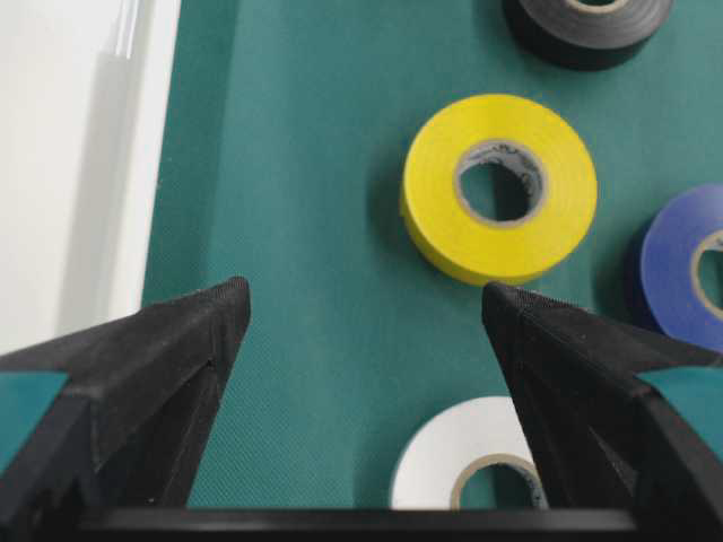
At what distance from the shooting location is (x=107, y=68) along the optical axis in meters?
0.298

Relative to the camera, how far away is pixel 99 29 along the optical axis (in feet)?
0.994

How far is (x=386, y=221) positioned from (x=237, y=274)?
0.205ft

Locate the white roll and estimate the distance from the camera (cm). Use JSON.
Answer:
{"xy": [452, 463], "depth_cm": 24.8}

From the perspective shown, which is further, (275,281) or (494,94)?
(494,94)

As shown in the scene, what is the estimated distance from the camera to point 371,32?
31.0 centimetres

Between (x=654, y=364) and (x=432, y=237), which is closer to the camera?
(x=654, y=364)

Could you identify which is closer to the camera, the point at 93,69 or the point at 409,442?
the point at 409,442

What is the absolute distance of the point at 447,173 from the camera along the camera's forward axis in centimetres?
27.4

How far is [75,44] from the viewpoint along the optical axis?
0.984 ft

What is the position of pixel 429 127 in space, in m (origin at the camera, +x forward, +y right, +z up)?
(0.278, 0.031, 0.054)

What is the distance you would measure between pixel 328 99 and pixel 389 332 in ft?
0.331

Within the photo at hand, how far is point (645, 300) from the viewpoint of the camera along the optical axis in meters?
0.267

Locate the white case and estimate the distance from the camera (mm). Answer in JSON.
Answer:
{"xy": [68, 169], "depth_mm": 285}

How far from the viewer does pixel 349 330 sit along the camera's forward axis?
27.5cm

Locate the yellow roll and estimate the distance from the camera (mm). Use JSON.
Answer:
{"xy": [499, 186], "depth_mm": 293}

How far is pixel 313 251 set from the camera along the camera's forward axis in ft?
0.926

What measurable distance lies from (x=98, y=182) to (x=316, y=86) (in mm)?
97

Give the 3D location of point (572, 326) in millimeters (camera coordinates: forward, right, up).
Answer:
(122, 38, -10)

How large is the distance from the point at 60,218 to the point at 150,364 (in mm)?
195
